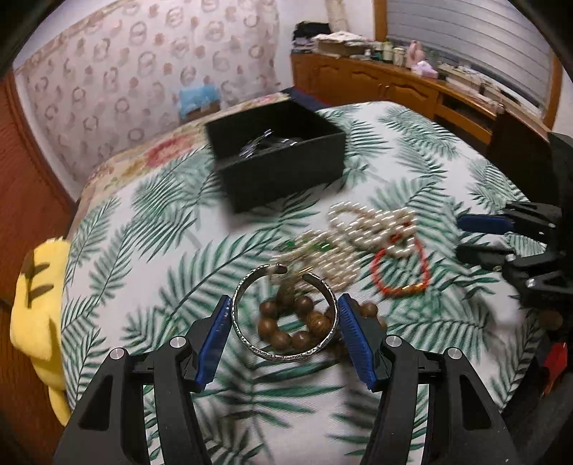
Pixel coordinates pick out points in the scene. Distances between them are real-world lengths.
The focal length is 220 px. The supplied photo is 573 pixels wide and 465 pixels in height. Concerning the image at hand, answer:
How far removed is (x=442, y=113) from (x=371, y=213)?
124.3 cm

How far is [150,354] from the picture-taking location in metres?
0.068

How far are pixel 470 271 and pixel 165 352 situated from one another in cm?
23.1

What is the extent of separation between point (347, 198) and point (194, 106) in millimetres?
1878

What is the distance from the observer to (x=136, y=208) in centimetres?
24.1

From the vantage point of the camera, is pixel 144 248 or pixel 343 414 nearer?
pixel 343 414

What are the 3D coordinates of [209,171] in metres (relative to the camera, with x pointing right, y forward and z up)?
(-0.099, 0.263, 0.094)

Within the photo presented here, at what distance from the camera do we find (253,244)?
189 mm

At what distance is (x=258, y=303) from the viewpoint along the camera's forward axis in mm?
157

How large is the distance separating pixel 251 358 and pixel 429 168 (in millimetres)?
296

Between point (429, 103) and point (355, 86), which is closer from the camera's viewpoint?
point (429, 103)

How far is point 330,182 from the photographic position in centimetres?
22.7

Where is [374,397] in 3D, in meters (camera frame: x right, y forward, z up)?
(0.057, 0.109, -0.100)

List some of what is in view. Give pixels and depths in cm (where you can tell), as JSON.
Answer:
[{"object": "open silver metal cuff bangle", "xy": [284, 318]}, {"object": "black square open box", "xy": [276, 161], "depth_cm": 18.0}]

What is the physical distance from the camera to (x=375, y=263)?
0.165 m

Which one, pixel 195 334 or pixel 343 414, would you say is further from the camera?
pixel 343 414

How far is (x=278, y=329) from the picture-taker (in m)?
0.138

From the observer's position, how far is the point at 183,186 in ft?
0.822
